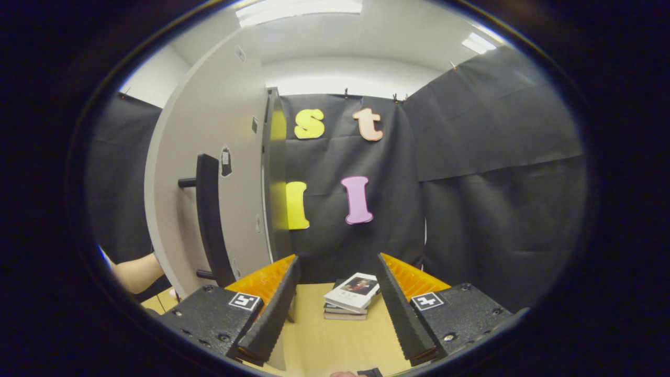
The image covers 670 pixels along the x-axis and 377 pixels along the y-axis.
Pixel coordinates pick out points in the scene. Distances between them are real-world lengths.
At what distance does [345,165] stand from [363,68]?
0.816 meters

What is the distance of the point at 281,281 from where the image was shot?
97 millimetres

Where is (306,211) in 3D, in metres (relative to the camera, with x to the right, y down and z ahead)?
(-0.139, 0.103, 0.777)

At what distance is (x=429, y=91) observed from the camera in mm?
656

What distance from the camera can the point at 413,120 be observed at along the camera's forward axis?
80.4 centimetres

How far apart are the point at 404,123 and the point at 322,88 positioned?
52.4 cm

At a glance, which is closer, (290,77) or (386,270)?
(386,270)

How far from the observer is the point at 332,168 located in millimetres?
784

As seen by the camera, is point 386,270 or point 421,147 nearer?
point 386,270

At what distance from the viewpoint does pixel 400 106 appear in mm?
822

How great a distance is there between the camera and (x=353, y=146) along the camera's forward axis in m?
0.788

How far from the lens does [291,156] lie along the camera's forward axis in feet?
2.476

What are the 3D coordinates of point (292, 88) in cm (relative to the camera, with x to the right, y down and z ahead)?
(-25.5, -68.4, 77.1)

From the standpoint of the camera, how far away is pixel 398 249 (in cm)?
79.2

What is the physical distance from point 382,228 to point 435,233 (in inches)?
12.12

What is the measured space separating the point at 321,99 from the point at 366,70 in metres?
0.463

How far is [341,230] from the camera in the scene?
2.581 feet

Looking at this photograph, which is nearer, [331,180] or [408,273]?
[408,273]

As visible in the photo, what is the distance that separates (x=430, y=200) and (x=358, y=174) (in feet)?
1.347

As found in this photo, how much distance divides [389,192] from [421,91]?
70.1 cm

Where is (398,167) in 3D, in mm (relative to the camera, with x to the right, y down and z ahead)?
(315, -142, 801)
